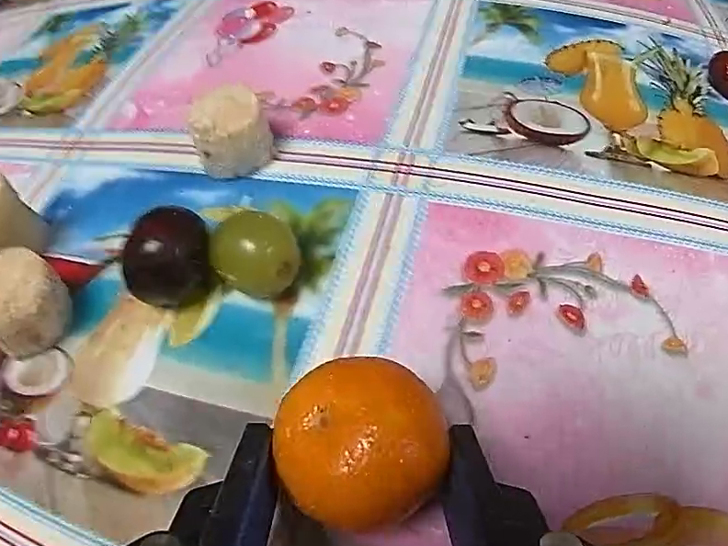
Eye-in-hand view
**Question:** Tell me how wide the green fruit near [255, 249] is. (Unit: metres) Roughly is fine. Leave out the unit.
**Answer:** 0.03

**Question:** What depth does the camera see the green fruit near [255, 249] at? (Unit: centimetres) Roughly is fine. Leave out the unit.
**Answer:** 15

